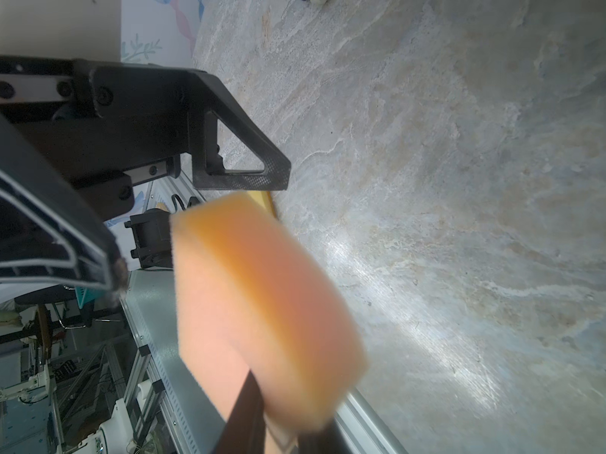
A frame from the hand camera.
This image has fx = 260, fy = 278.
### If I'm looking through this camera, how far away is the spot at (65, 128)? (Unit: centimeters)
Around 10.7 centimeters.

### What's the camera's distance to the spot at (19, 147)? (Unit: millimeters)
Around 60 millimeters.

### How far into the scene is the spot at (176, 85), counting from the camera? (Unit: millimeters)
Around 136 millimeters.

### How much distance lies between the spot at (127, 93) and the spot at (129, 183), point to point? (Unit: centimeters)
Around 4.3 centimeters.

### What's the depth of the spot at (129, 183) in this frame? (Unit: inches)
Around 5.2 inches.

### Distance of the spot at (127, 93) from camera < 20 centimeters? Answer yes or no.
Yes.

